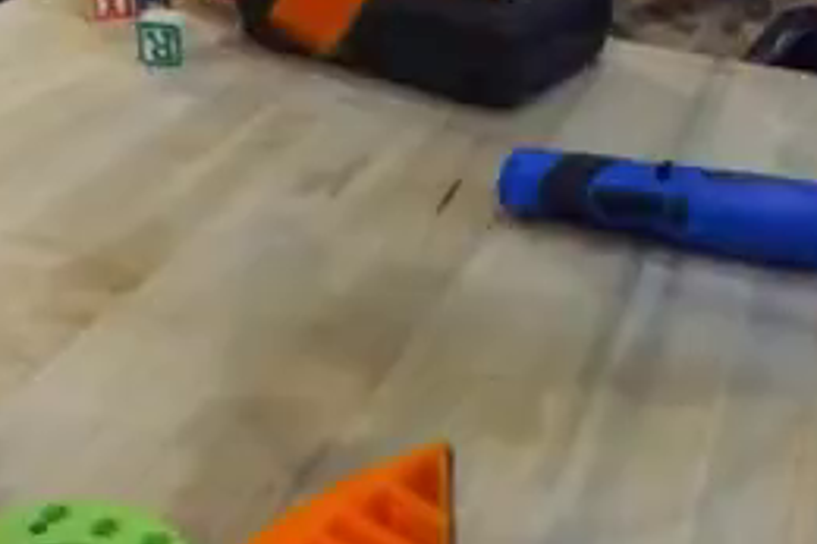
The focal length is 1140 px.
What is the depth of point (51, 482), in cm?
43.3
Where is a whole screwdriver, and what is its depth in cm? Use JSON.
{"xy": [765, 218], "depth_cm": 59.7}
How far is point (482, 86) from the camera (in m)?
0.77
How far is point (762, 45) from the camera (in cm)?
160.0
